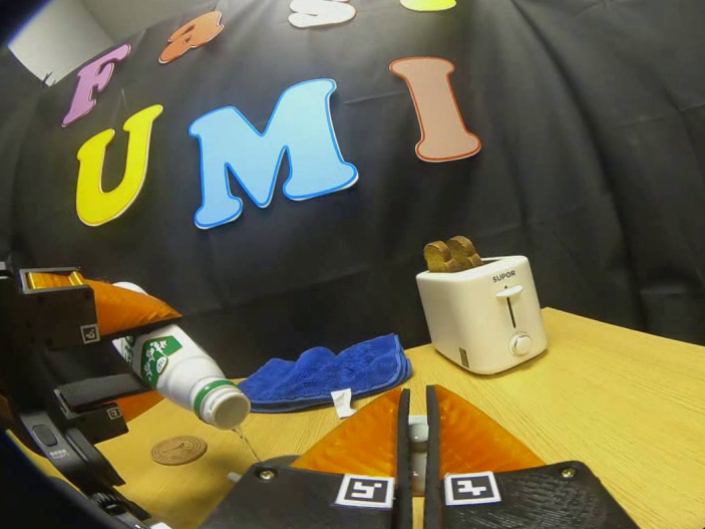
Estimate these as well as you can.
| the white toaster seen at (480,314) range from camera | 374 millimeters |
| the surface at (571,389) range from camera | 260 millimeters |
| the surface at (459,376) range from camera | 412 millimeters |
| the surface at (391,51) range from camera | 737 millimeters |
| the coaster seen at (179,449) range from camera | 311 millimeters |
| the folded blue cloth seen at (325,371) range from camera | 455 millimeters |
